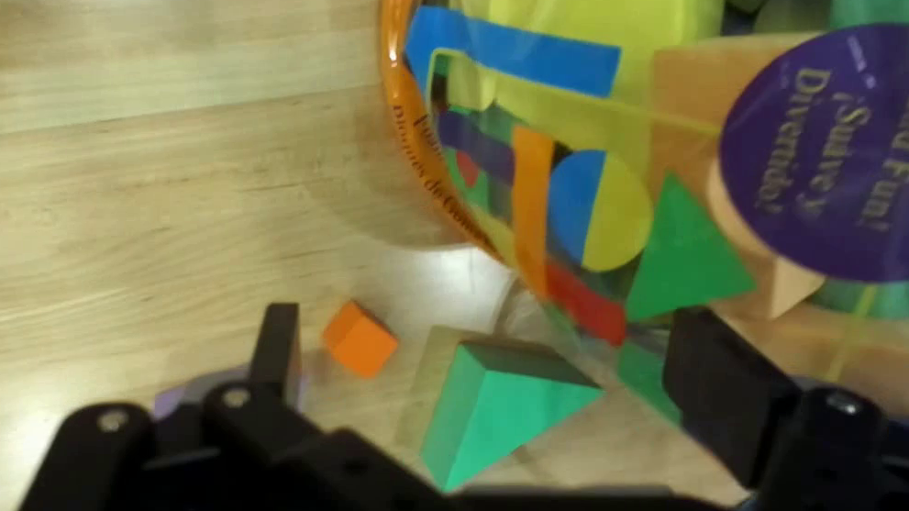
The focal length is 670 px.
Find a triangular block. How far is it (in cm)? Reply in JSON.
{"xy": [513, 392], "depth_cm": 34.8}
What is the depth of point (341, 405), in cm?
36.4
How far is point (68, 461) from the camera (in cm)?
9.5
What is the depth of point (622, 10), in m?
0.174
